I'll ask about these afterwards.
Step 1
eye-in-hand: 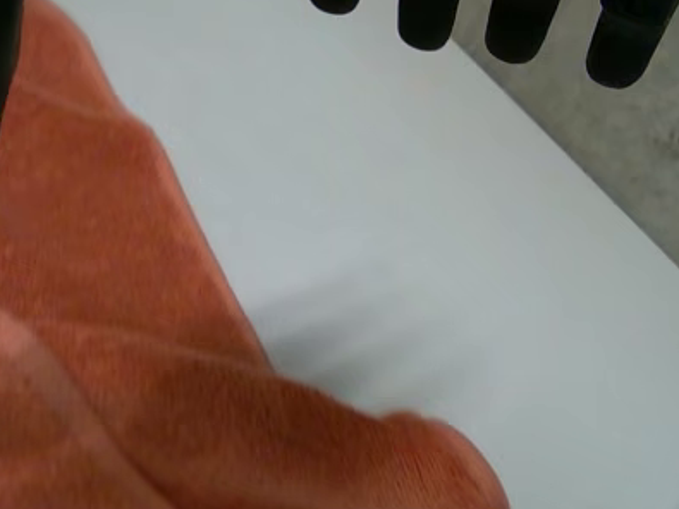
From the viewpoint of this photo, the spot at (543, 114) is 67.1 centimetres away.
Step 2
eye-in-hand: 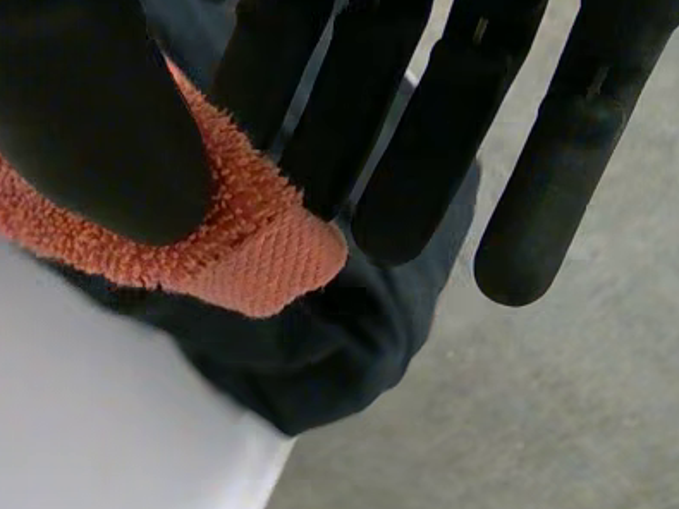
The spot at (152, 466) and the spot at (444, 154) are 14.4 centimetres apart.
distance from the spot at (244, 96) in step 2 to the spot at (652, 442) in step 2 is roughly 78.1 centimetres
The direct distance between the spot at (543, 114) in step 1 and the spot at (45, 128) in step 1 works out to 49.6 centimetres.
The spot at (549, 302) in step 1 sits 45.6 centimetres from the camera.
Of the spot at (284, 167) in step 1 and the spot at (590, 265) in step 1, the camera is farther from the spot at (590, 265) in step 1.
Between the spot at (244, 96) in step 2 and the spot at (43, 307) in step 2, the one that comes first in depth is the spot at (244, 96) in step 2.
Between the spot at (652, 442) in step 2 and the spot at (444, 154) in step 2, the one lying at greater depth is the spot at (652, 442) in step 2.
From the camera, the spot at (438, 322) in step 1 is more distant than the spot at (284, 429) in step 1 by 11.8 centimetres.
